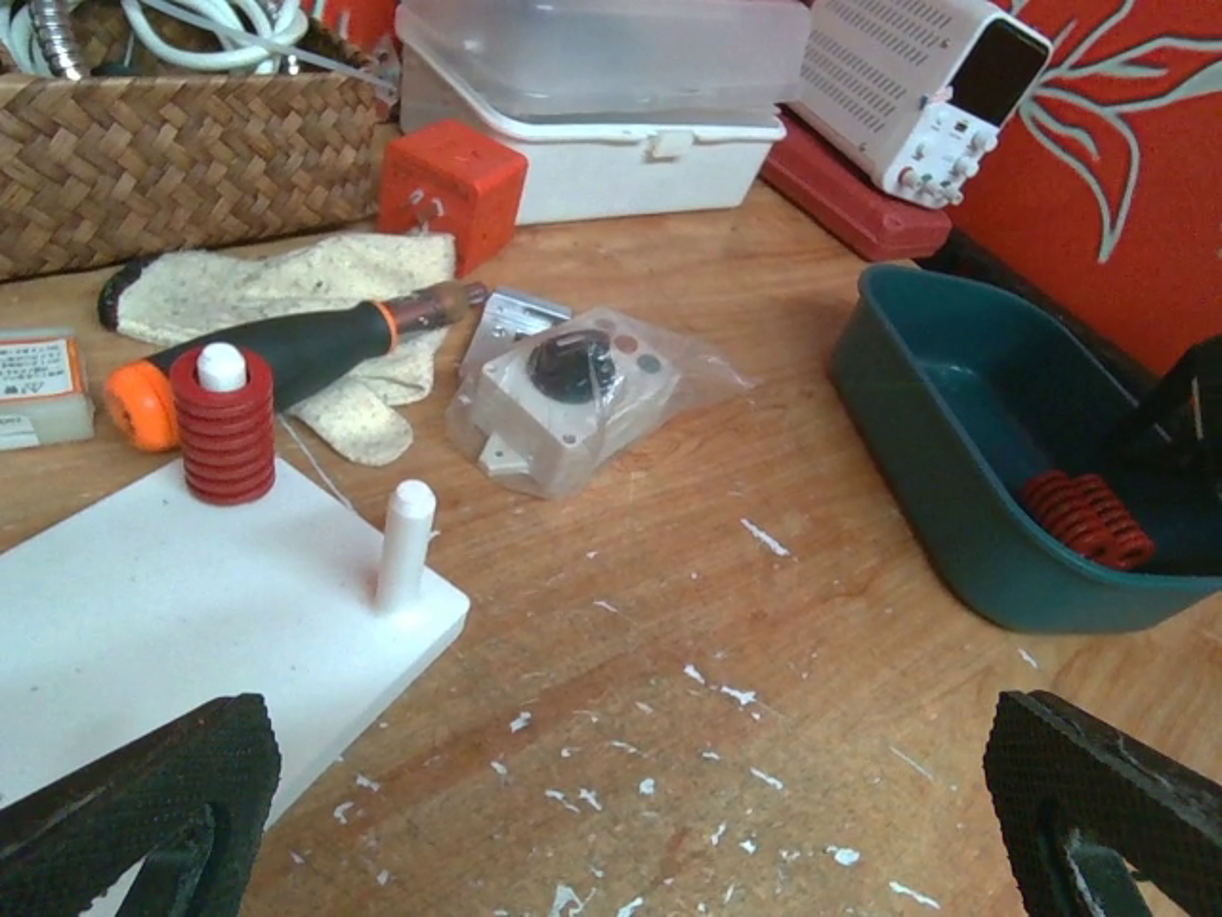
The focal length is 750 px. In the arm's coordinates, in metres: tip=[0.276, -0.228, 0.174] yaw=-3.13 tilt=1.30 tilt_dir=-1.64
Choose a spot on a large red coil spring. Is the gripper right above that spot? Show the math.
Large red coil spring: at (1079, 511)
Where the gripper would land: below the image
Error right in the image ≈ 0.295 m
Error up in the image ≈ 0.242 m
Image right, in the arm's axes = (cos(yaw), sin(yaw)) = (cos(-3.13), sin(-3.13)) = (-1.000, -0.012)
Image up, in the arm's axes = (-sin(yaw), cos(yaw)) = (0.012, -1.000)
Move = error right * image right + error up * image up = 0.295 * (-1.000, -0.012) + 0.242 * (0.012, -1.000) = (-0.292, -0.246) m
Goal = tip + move = (0.276, -0.228) + (-0.292, -0.246) = (-0.016, -0.474) m
Length of the move = sqrt((-0.292)^2 + (-0.246)^2) = 0.382 m
Lined up (within 0.02 m)? 0.382 >= 0.02, so no
